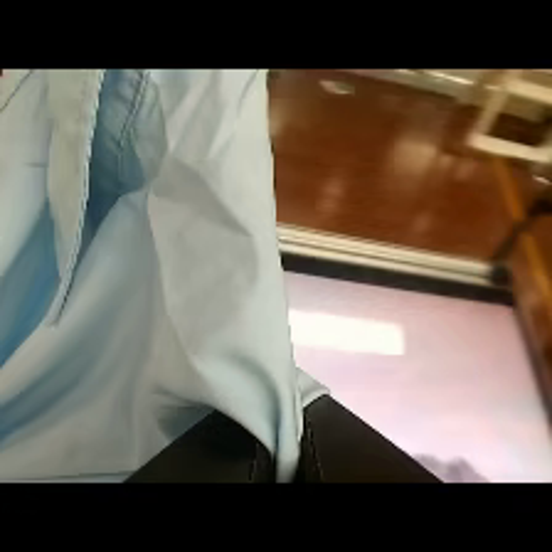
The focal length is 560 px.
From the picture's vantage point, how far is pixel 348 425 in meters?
0.137

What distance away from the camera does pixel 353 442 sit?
128 mm

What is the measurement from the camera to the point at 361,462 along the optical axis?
0.118m

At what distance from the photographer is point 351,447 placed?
126 mm

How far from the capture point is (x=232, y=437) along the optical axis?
0.129 meters
